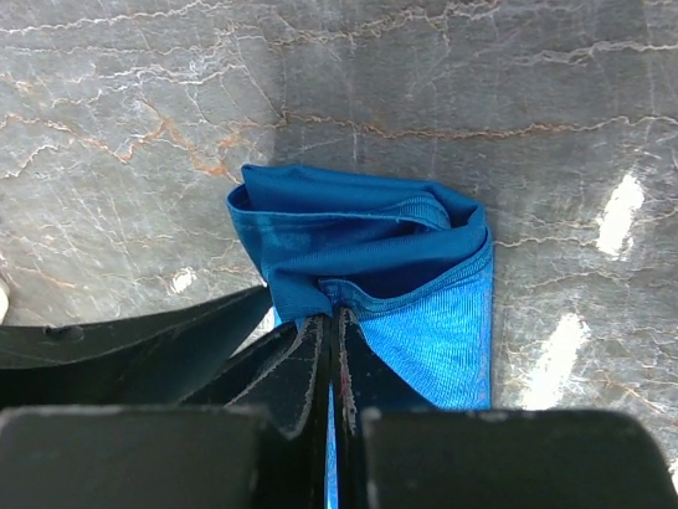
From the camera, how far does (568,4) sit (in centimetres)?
10.6

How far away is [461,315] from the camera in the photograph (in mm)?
150

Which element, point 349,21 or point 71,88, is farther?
point 71,88

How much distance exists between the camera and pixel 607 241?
134 millimetres

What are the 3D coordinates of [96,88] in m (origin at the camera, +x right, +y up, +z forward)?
(-0.094, 0.064, 0.187)

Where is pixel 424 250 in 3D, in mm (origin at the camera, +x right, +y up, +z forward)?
(24, 1, 140)

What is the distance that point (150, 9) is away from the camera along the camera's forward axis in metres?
0.154

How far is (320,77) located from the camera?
143mm

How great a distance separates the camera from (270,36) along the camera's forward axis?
0.142 m

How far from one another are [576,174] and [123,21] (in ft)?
0.496

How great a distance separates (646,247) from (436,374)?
2.90 inches

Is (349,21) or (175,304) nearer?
(349,21)

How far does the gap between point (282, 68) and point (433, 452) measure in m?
0.136

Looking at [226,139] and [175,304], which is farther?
[175,304]

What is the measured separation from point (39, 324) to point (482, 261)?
351 millimetres

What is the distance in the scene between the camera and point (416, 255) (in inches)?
5.51

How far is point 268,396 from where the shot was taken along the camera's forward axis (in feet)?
0.270

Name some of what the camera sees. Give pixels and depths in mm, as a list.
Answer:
- napkin (366,242): 145 mm
